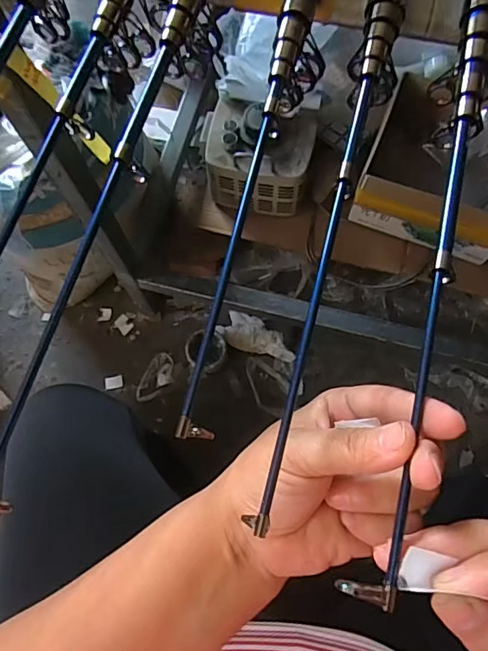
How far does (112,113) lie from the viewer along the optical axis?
2.533 feet

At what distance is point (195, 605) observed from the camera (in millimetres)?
230

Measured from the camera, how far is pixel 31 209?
77.2 centimetres

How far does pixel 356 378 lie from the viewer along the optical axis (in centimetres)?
98.5

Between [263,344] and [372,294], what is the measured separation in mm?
259

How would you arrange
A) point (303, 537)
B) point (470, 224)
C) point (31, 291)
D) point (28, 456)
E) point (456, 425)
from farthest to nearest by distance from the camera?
point (31, 291) > point (470, 224) > point (28, 456) > point (303, 537) > point (456, 425)

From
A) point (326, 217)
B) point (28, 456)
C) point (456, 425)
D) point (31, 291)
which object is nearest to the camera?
point (456, 425)

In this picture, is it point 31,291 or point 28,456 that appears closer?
point 28,456

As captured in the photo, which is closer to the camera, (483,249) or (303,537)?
(303,537)

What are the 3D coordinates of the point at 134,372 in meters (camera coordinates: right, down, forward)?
(-0.229, 0.099, 1.028)

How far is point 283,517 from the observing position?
21.7 centimetres

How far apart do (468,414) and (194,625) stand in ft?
2.944

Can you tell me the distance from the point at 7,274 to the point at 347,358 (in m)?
0.765

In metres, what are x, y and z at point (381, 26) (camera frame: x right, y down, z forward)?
(0.068, -0.148, 0.243)

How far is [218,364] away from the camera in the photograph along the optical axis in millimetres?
999

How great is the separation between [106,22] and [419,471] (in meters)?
0.257

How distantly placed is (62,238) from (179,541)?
74.3 cm

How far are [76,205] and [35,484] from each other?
0.373 m

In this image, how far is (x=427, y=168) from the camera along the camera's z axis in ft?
2.884

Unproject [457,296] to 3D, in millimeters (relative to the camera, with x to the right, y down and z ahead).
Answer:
(449, -60, 1033)

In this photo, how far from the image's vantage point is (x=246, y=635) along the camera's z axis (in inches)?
12.53

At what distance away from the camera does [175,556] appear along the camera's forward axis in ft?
0.759
